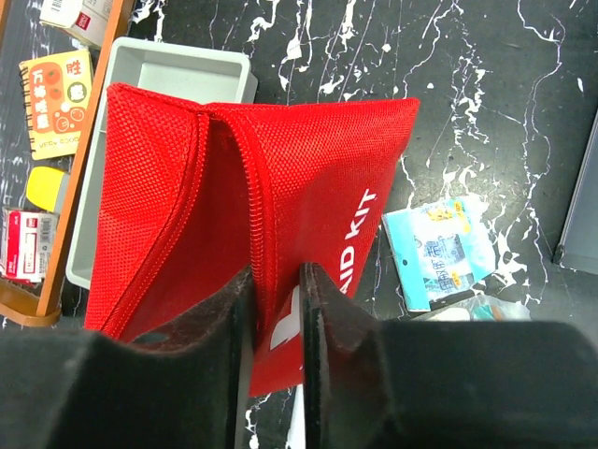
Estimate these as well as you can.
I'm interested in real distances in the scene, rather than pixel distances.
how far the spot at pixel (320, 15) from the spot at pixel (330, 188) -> 24.8cm
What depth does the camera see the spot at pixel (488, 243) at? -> 26.7cm
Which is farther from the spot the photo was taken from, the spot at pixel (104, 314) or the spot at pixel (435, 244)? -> the spot at pixel (435, 244)
